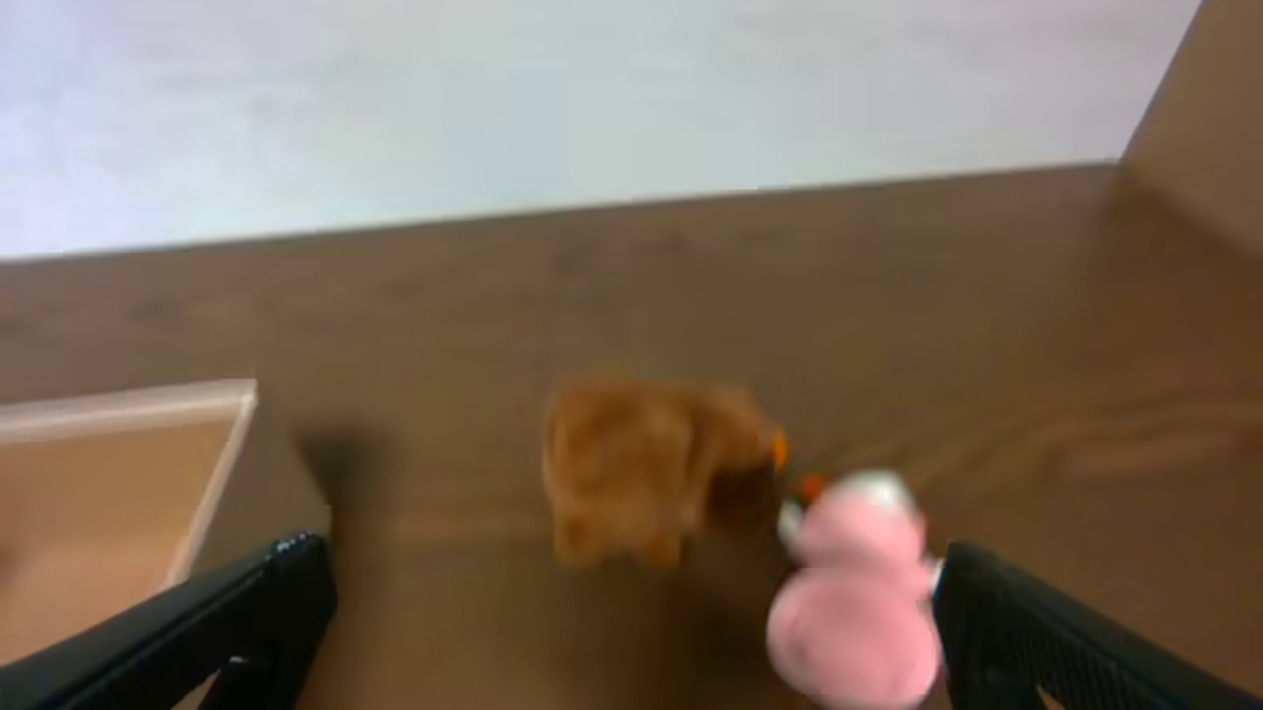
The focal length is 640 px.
(1) Before I do anything, I need to know how wide the brown plush toy located at (x=646, y=440) is.
Solution: About 0.110 m
(2) Would you say the brown plush toy located at (x=646, y=440) or the pink toy located at (x=853, y=634) is farther from the camera?
Solution: The brown plush toy
